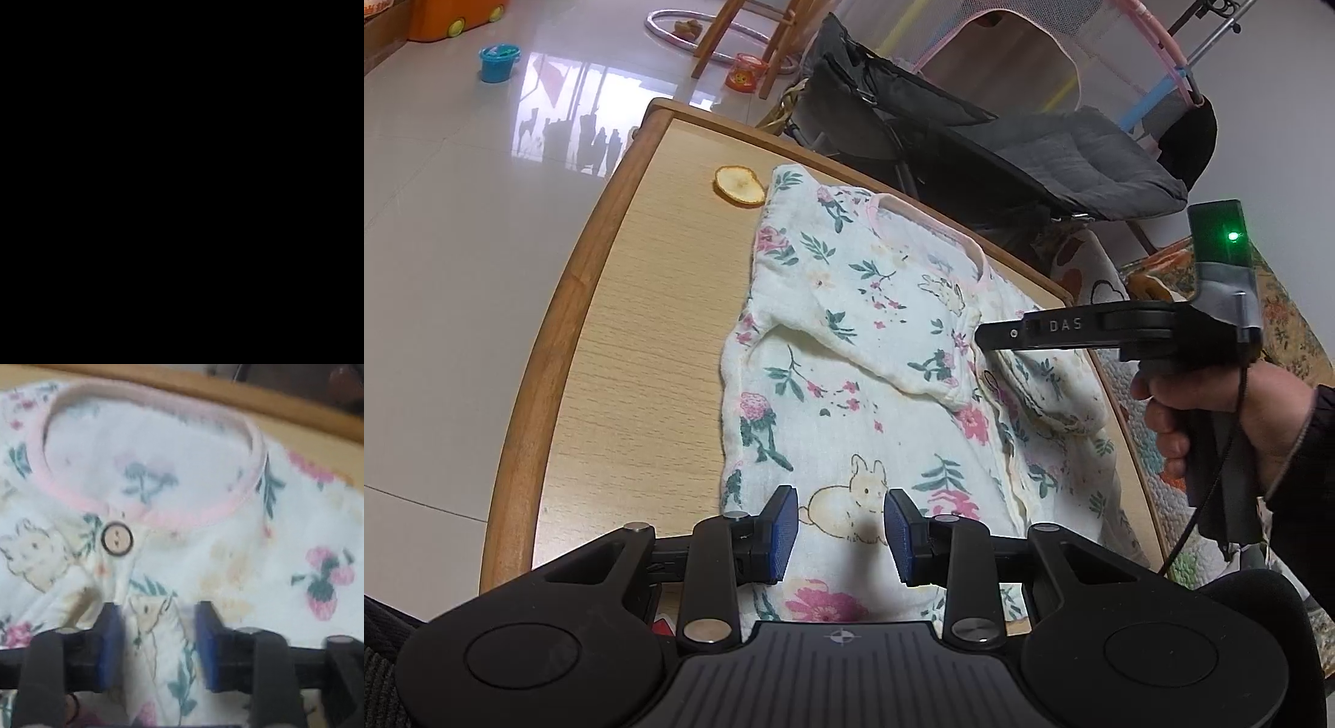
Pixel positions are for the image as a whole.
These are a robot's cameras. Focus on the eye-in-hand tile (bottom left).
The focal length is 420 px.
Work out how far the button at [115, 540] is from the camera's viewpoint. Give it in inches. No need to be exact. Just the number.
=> 7
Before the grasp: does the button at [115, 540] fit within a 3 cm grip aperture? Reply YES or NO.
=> YES
